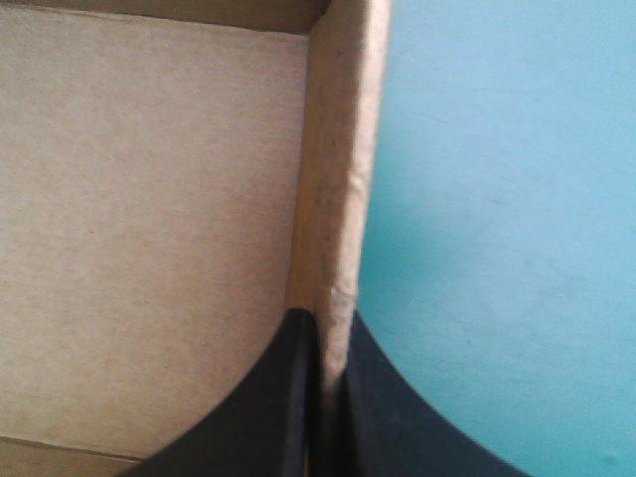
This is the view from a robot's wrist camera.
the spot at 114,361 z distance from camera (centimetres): 18.6
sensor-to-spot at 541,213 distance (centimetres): 18.0
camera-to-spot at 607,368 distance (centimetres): 18.8
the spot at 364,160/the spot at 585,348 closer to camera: spot at 364,160
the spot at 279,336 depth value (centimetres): 10.2
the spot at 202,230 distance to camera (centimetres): 17.6
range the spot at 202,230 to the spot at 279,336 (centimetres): 8.3
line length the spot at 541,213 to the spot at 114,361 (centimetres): 16.7
